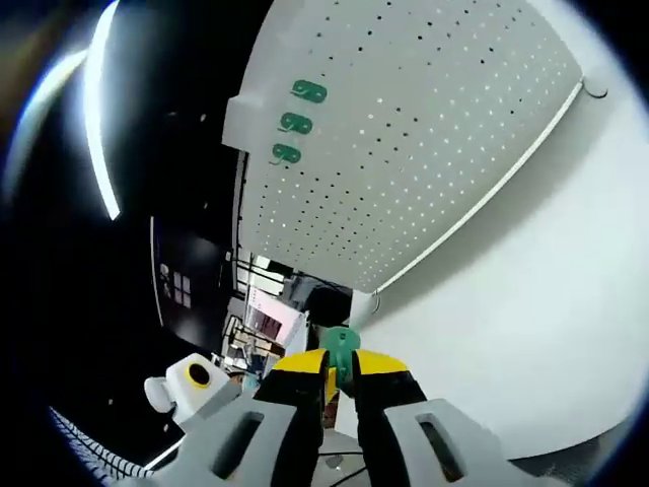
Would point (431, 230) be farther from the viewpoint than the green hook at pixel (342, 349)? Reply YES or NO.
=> YES
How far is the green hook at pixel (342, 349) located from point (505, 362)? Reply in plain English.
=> 21.1cm or so.
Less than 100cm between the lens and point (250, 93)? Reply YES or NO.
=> NO
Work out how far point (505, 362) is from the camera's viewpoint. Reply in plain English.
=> Approximately 16.4cm.
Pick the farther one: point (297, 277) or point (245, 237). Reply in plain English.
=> Point (297, 277) lies farther out.
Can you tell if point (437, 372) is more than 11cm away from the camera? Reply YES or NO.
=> YES
